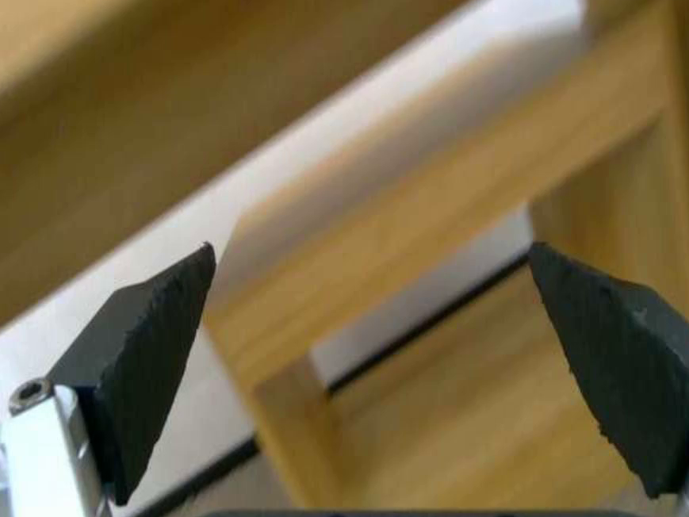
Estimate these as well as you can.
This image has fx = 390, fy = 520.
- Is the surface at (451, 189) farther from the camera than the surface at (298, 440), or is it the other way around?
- The surface at (298, 440)
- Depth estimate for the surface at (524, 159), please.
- 38.6 centimeters
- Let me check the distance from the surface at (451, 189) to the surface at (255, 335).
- 22.5 centimeters
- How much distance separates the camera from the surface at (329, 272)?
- 38.7 centimeters
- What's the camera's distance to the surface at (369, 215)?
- 37.9 centimeters
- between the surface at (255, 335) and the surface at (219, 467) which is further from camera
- The surface at (219, 467)
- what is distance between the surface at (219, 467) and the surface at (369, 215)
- 75.3 centimeters
